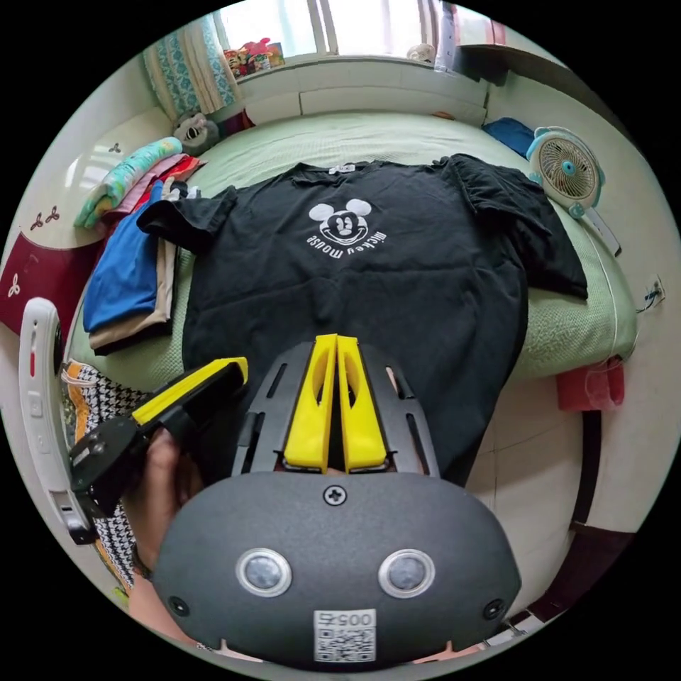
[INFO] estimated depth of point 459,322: 23 centimeters.
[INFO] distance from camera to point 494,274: 24 centimeters.
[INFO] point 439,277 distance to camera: 25 centimeters.
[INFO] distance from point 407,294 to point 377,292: 4 centimeters.
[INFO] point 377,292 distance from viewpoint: 26 centimeters.
